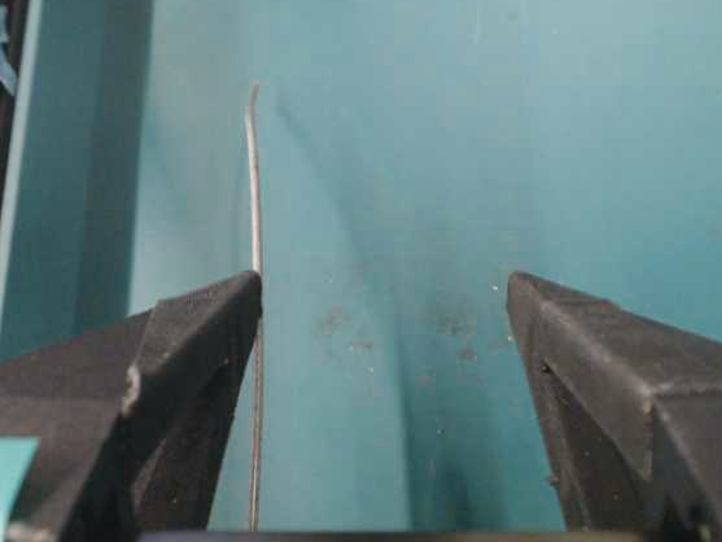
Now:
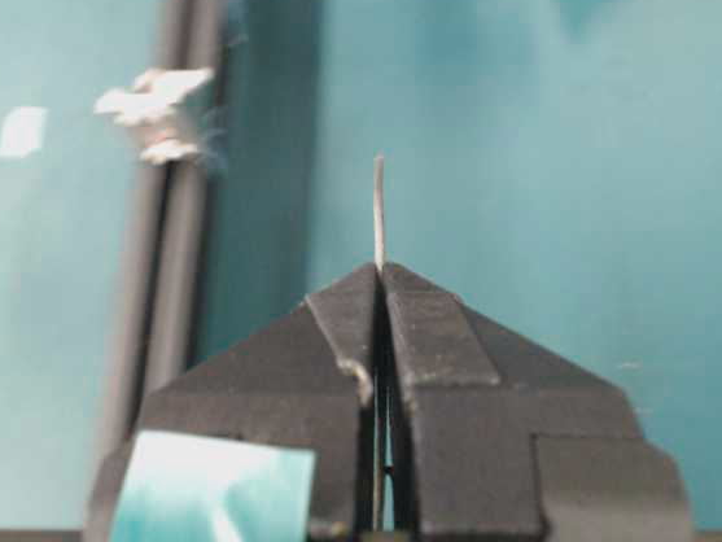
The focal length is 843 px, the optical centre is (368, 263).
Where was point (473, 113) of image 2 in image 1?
[315, 7]
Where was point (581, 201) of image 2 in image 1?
[438, 101]
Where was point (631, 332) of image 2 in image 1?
[495, 245]
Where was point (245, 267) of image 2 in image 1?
[54, 198]
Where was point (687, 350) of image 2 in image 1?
[557, 262]
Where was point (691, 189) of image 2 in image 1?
[560, 82]
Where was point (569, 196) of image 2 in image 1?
[424, 96]
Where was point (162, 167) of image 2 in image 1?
out of view
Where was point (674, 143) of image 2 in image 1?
[541, 30]
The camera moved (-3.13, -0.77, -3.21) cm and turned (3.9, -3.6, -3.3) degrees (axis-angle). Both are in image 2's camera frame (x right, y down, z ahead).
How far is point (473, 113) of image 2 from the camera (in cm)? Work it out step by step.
Same point in image 1: (315, 7)
Lens distortion: small
Corrected for the turn = (315, 7) rotated by (-3.9, 3.6, 3.3) degrees = (381, 68)
Disparity in x = 381 − 473 = -92 px
Pixels from centre = 381 − 368 = 13 px
Depth = (focal length × move right − pixels from centre × move ahead) ÷ disparity = (843 × (-3.13) − 13 × (-3.21)) ÷ (-92) = (-2638.59 − (-41.73)) ÷ (-92) = -2596.86 ÷ (-92) = 28.2 cm
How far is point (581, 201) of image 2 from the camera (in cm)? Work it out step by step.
Same point in image 1: (438, 101)
Lens distortion: small
Corrected for the turn = (438, 101) rotated by (-3.9, 3.6, 3.3) degrees = (498, 165)
Disparity in x = 498 − 581 = -83 px
Pixels from centre = 498 − 368 = 130 px
Depth = (focal length × move right − pixels from centre × move ahead) ÷ disparity = (843 × (-3.13) − 130 × (-3.21)) ÷ (-83) = (-2638.59 − (-417.3)) ÷ (-83) = -2221.29 ÷ (-83) = 26.8 cm
